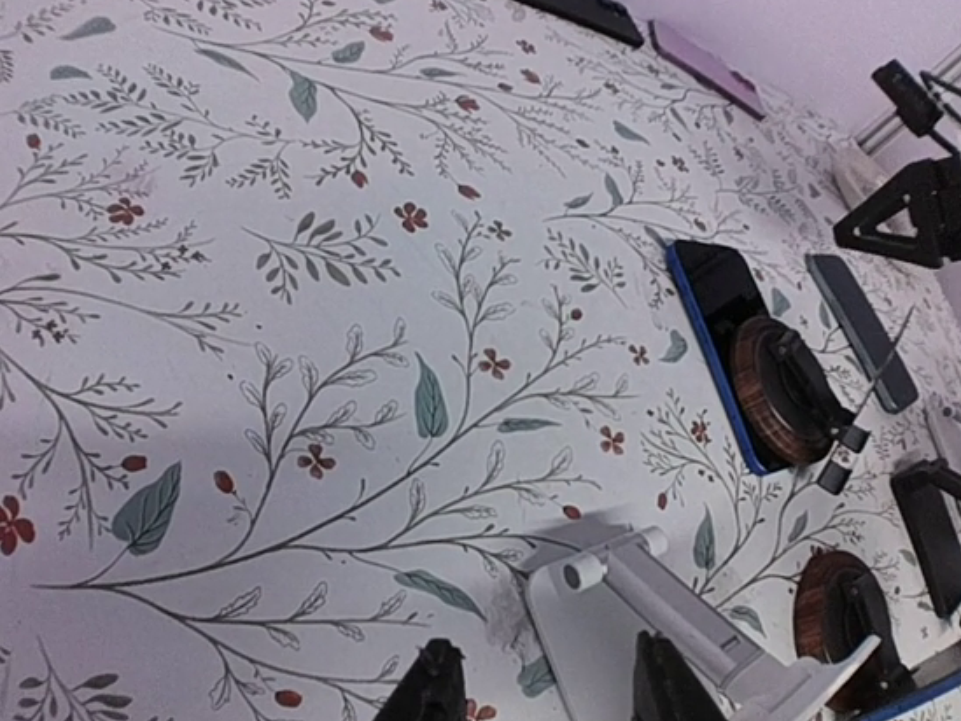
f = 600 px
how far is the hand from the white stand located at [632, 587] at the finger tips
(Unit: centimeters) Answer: 10.5 cm
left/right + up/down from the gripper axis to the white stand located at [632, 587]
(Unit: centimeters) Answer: 2.8 cm right and 6.5 cm down
